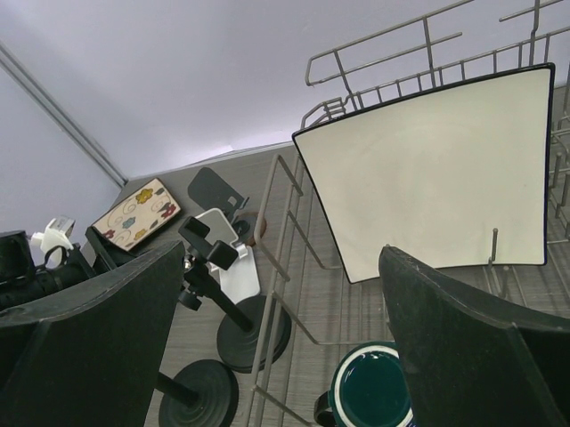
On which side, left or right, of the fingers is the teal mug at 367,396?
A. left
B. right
B. right
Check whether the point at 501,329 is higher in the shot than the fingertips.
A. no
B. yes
A. no
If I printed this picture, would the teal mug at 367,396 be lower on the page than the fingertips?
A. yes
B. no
A. yes
